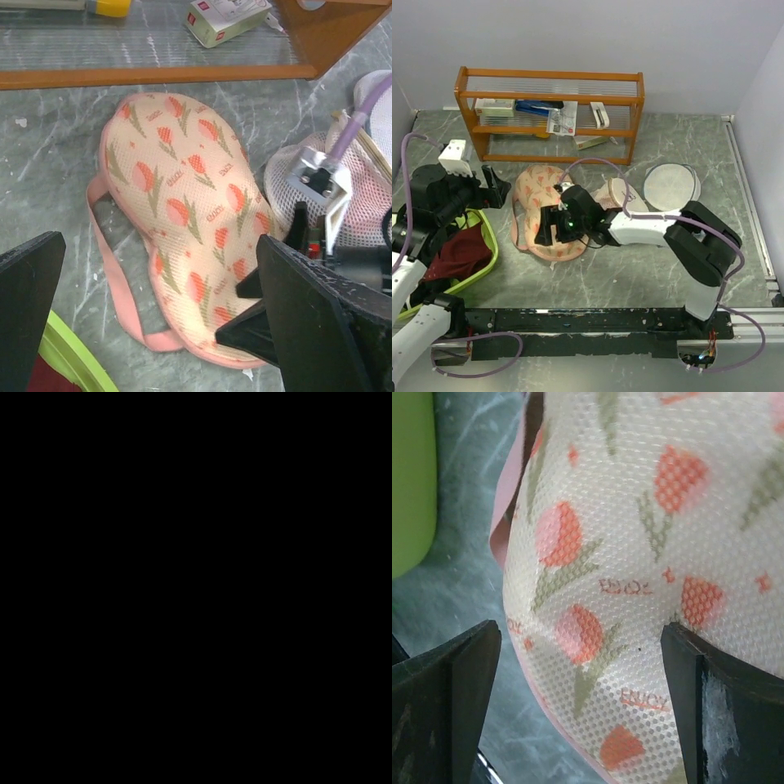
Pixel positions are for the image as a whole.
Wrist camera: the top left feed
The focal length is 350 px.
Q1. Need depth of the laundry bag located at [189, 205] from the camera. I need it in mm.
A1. The estimated depth of the laundry bag located at [189, 205] from the camera is 352mm.

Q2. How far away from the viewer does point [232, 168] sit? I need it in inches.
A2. From the lens, point [232, 168] is about 15.3in away.

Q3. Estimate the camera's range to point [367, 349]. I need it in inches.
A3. Point [367, 349] appears at a camera distance of 2.6in.

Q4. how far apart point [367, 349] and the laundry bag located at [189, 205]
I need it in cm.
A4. The laundry bag located at [189, 205] lies at a distance from point [367, 349] of about 28.8cm.

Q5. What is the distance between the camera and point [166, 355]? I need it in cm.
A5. From the viewpoint of this photo, point [166, 355] is 35.5cm away.

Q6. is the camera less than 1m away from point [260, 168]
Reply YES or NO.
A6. YES

